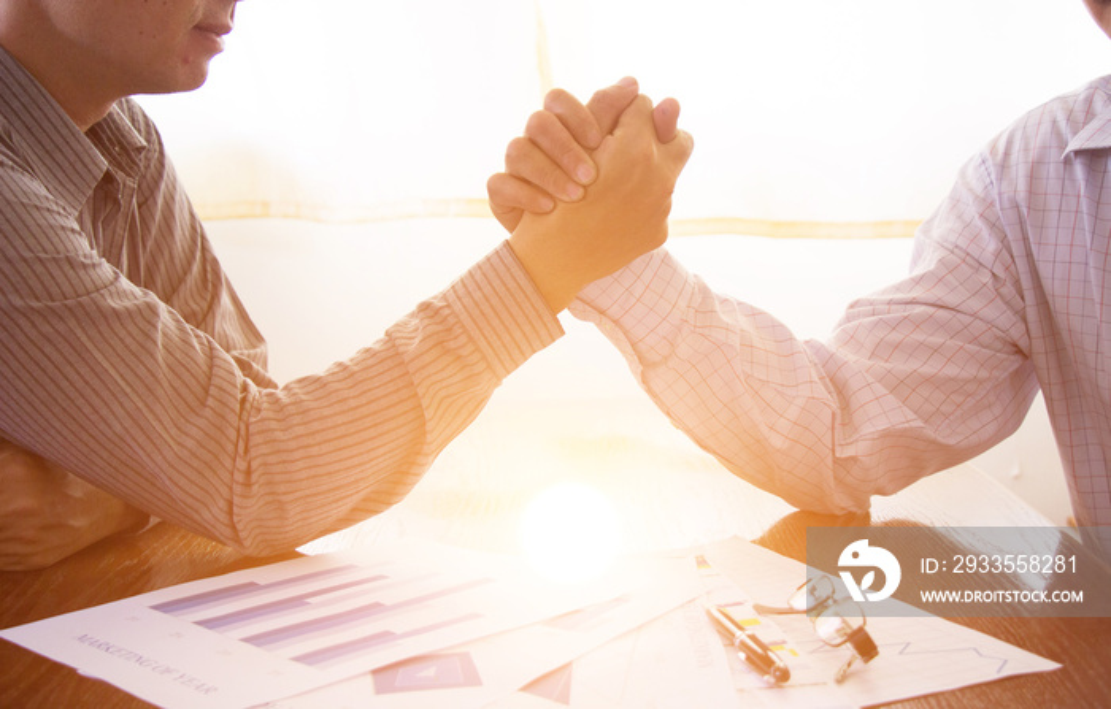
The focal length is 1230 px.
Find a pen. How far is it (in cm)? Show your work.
Pixel: (751, 647)
Edges: (710, 606), (784, 681)
Span in pixels = sqrt((784 - 710)^2 + (681 - 606)^2) = 105 px
Real span ≈ 5.4 cm
Distance from the camera = focal length * real span / span in pixels = 1230 * 5.4 / 105 = 63.3 cm
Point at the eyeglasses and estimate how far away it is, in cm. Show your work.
Pixel: (830, 620)
Edges: (795, 590), (875, 657)
Span in pixels = sqrt((875 - 795)^2 + (657 - 590)^2) = 104 px
Real span ≈ 5.7 cm
Distance from the camera = focal length * real span / span in pixels = 1230 * 5.7 / 104 = 67.4 cm
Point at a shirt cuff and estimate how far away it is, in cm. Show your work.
Pixel: (503, 311)
Edges: (480, 260), (527, 359)
Span in pixels = sqrt((527 - 480)^2 + (359 - 260)^2) = 110 px
Real span ≈ 7.1 cm
Distance from the camera = focal length * real span / span in pixels = 1230 * 7.1 / 110 = 79.4 cm
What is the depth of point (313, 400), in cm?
79.7
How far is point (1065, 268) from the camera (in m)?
0.967
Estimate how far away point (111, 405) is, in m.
0.744
